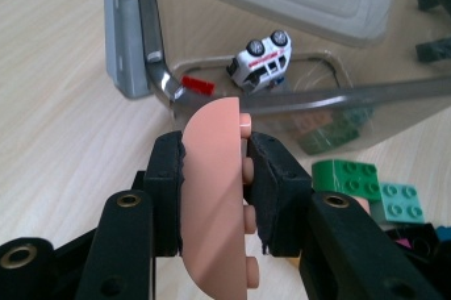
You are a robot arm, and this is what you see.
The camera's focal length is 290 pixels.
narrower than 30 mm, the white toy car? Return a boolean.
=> false
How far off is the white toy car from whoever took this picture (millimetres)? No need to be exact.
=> around 261 mm
